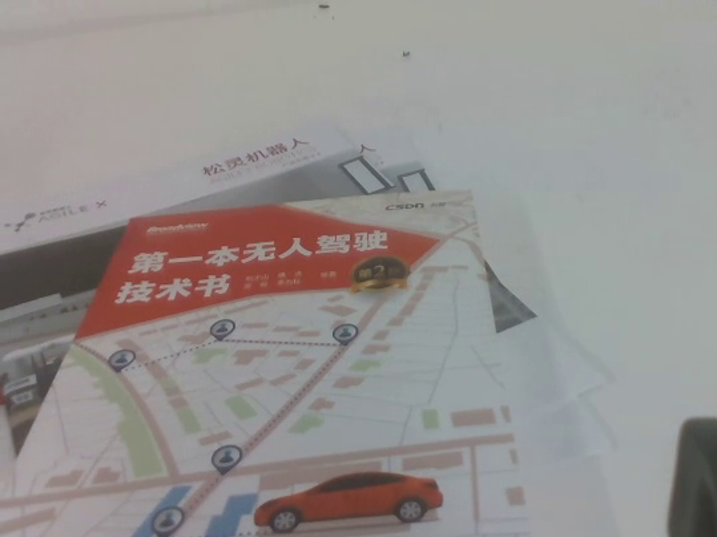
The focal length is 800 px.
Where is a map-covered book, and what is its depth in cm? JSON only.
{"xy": [270, 451], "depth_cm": 28.7}
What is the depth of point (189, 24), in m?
0.706
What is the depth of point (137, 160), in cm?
51.4
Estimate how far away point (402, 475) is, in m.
0.274
